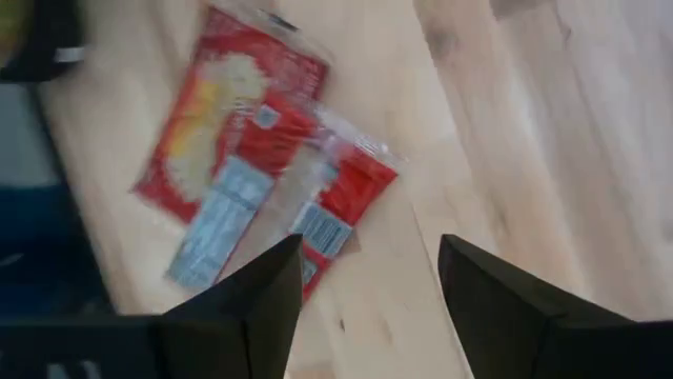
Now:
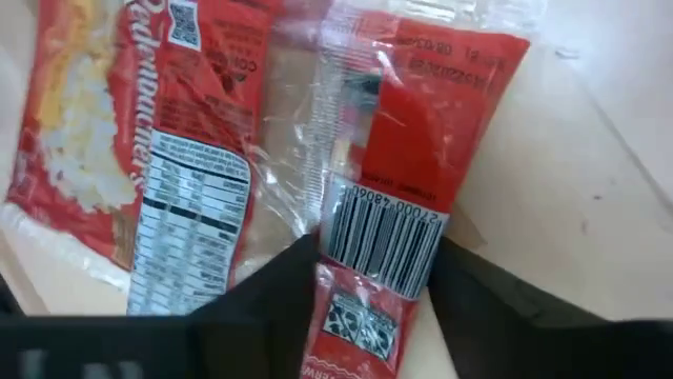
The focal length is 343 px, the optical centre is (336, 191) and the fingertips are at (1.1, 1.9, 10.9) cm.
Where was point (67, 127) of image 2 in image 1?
[186, 159]
